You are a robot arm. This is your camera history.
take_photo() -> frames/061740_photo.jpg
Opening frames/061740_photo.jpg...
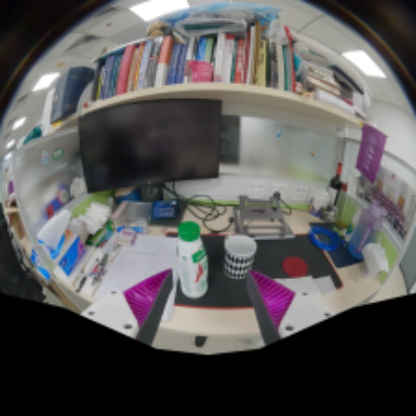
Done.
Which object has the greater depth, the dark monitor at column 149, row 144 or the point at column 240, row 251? The dark monitor at column 149, row 144
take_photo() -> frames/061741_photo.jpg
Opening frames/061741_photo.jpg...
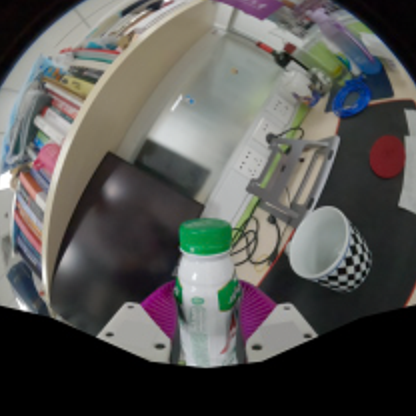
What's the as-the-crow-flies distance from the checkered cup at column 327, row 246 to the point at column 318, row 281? Approx. 57 millimetres
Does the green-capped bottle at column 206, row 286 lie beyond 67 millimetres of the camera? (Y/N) Y
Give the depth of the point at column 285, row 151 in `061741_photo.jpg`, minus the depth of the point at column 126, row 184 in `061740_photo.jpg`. -107 millimetres
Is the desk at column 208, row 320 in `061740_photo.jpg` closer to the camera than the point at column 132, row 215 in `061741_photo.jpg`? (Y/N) Y
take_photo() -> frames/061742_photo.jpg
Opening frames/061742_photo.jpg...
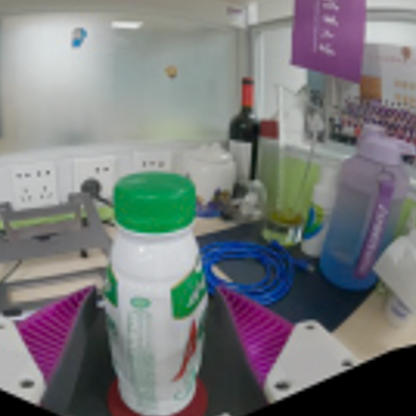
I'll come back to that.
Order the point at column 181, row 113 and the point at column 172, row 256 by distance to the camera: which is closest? The point at column 172, row 256
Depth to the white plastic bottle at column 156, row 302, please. Approx. 109 millimetres
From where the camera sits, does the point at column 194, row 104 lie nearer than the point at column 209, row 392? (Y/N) N
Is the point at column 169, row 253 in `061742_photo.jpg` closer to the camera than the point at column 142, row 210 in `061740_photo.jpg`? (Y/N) Y
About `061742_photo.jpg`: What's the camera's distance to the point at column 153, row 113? Approx. 521 millimetres
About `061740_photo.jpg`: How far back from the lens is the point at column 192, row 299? Approx. 349 millimetres
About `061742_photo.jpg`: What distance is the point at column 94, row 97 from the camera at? Approx. 442 millimetres
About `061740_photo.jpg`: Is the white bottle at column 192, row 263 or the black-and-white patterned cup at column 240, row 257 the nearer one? The white bottle
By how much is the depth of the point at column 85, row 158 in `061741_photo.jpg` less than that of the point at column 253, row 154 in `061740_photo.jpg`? 353 millimetres
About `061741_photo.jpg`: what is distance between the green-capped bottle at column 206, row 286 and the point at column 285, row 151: Approx. 499 millimetres
